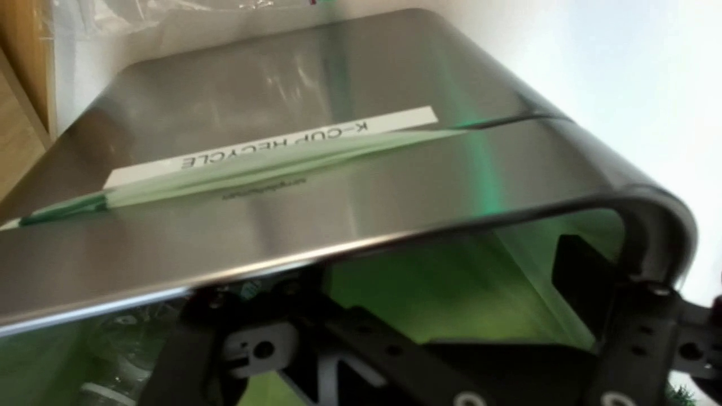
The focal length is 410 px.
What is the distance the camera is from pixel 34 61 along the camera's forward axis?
0.804 feet

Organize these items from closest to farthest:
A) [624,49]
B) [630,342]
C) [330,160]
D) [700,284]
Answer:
[630,342] → [330,160] → [624,49] → [700,284]

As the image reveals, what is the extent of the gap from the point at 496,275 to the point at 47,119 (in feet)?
0.95

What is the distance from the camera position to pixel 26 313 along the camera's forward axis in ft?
0.33

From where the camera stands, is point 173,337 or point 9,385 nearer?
point 173,337

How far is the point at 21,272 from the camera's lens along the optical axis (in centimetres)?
11.3

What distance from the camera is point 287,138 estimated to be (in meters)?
0.15

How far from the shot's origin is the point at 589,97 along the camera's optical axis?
331mm

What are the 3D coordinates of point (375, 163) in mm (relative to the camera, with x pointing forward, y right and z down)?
(129, 4, -13)

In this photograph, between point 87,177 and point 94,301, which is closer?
point 94,301

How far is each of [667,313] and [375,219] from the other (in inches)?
3.00

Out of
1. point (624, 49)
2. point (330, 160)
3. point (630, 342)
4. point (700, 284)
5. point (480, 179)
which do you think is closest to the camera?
point (630, 342)

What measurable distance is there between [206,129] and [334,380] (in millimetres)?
113

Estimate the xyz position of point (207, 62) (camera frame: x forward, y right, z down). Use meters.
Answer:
(0.237, -0.089, -0.081)

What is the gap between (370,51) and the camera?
0.694ft

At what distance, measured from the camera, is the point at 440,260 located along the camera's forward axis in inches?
9.31

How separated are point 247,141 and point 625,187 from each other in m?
0.12

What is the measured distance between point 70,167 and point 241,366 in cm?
10.8

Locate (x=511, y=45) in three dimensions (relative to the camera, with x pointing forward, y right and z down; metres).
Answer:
(0.296, 0.106, -0.114)

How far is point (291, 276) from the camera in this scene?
0.368 ft

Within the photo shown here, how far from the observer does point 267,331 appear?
112 mm

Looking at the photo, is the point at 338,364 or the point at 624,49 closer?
the point at 338,364

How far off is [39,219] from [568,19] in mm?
323
